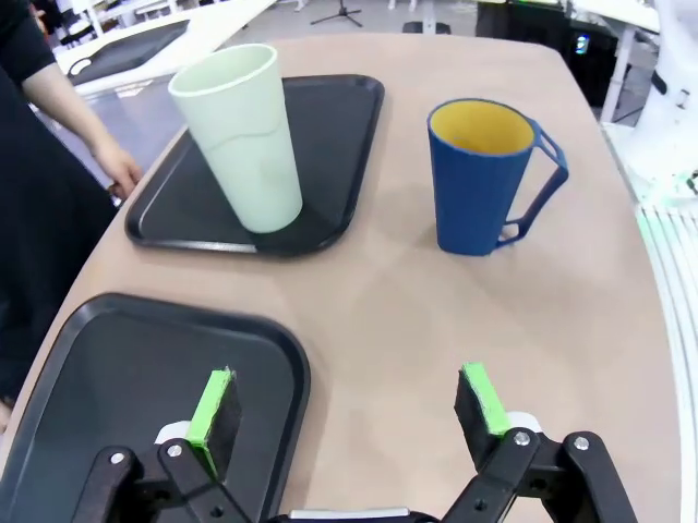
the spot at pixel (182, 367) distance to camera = 29.7 cm
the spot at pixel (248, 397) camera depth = 27.8 cm
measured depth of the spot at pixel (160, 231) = 40.0 cm
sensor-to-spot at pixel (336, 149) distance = 44.3 cm
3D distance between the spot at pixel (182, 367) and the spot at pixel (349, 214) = 20.1 cm
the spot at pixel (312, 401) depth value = 27.4 cm
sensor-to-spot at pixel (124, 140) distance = 236.9 cm
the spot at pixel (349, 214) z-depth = 36.3 cm
